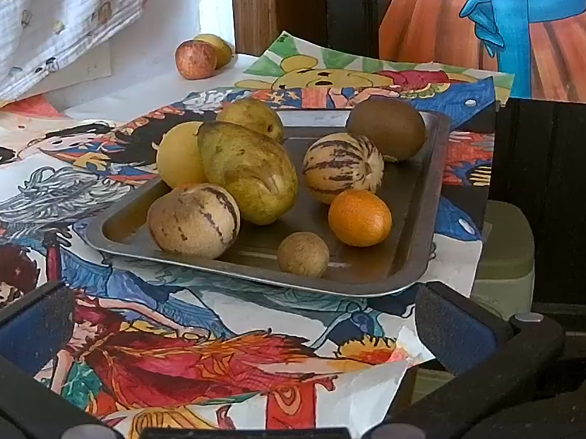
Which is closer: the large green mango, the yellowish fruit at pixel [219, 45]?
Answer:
the large green mango
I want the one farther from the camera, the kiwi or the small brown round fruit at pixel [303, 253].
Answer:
the kiwi
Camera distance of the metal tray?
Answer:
30.7 cm
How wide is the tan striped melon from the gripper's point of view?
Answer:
5.1 cm
